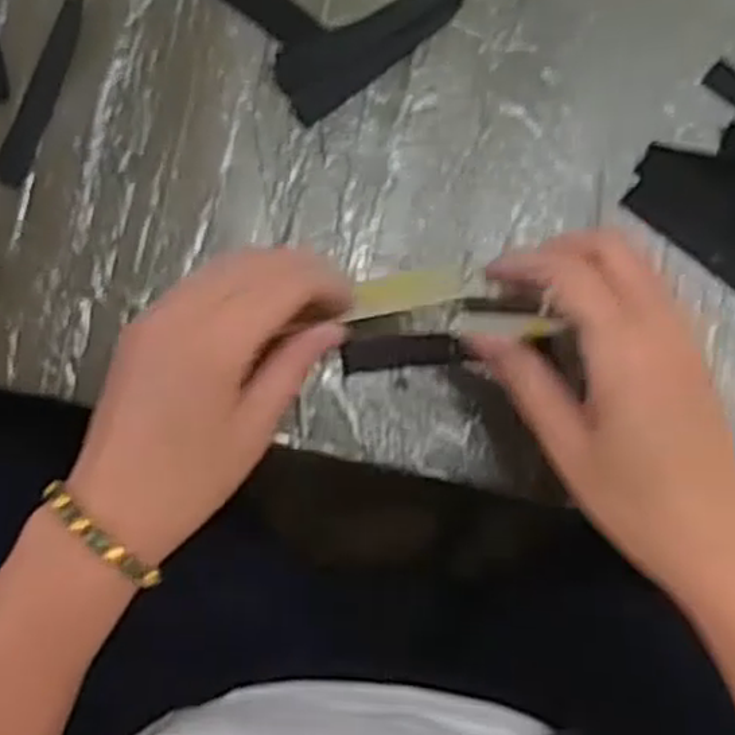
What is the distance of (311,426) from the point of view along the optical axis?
0.41 m

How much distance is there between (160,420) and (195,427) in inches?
0.51

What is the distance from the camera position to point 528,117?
436 millimetres

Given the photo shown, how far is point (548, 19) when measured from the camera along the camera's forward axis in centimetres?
44.2

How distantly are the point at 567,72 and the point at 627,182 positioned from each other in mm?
59

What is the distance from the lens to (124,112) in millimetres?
417

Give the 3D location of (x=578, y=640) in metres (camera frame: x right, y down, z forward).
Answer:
(0.128, 0.168, 0.602)

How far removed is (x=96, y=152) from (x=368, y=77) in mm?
131

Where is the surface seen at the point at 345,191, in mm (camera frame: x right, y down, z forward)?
(-11, -81, 425)

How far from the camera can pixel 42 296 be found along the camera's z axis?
40.2cm

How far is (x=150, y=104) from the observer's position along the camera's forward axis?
420 mm

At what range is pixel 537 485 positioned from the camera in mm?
416

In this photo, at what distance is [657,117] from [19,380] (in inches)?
12.38

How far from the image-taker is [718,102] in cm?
44.6

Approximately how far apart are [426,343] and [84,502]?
163 mm

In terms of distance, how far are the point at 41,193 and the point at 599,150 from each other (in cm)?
25.6

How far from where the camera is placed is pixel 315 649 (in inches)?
31.45

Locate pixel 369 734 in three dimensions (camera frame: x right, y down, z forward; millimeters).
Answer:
(-1, 142, 371)
